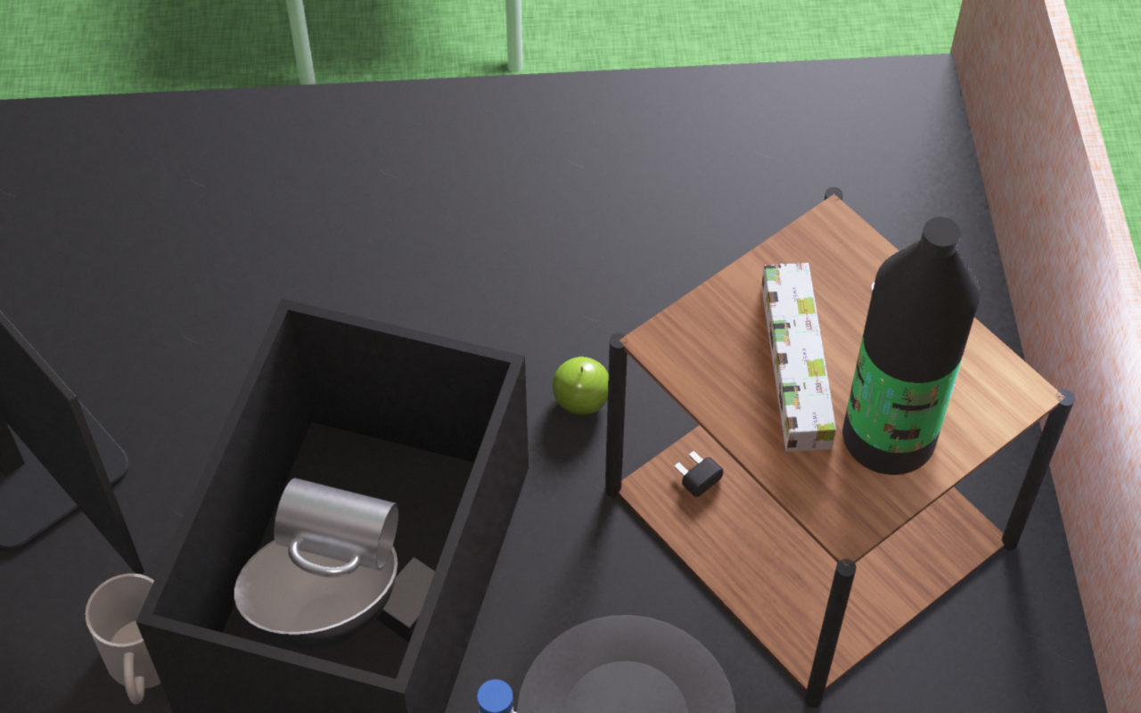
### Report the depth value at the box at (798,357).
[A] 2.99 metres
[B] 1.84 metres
[B] 1.84 metres

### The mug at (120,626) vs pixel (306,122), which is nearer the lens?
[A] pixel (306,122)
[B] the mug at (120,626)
[B] the mug at (120,626)

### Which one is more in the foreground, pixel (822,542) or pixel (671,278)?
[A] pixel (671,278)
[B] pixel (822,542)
[B] pixel (822,542)

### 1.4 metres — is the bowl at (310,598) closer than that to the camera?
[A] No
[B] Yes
[A] No

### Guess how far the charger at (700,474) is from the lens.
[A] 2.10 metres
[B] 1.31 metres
[A] 2.10 metres

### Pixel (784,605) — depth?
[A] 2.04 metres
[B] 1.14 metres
[A] 2.04 metres

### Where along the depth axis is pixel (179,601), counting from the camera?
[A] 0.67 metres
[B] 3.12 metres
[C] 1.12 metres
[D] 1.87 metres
[D] 1.87 metres

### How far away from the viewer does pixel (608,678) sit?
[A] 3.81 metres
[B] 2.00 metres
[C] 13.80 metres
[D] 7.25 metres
[B] 2.00 metres

